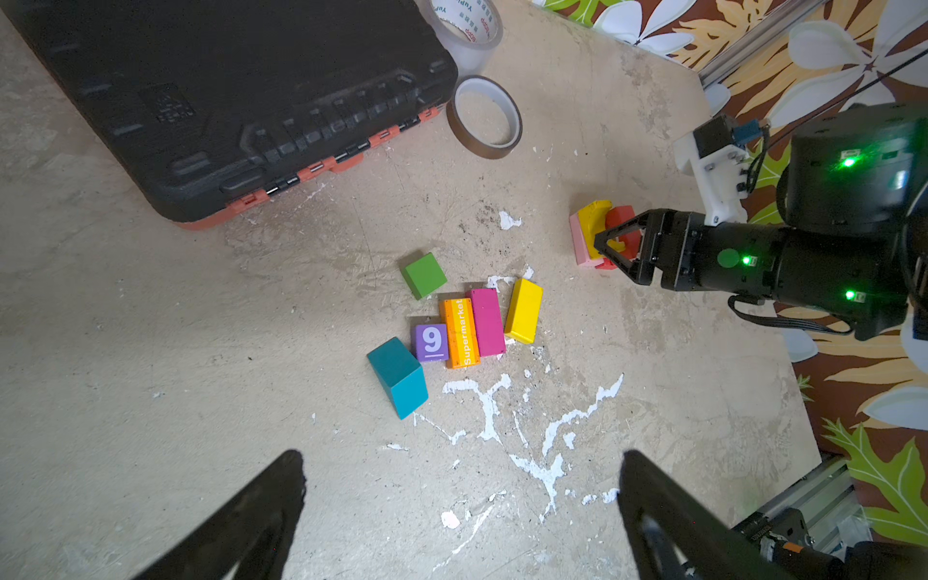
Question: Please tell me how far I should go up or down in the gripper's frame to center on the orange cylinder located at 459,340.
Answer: Go 85 millimeters down.

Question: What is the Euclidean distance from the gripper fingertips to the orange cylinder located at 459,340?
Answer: That's about 200 millimeters.

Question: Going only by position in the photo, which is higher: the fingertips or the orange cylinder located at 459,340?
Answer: In the photo, the orange cylinder located at 459,340 appears higher than the fingertips.

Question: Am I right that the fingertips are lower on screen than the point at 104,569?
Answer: No.

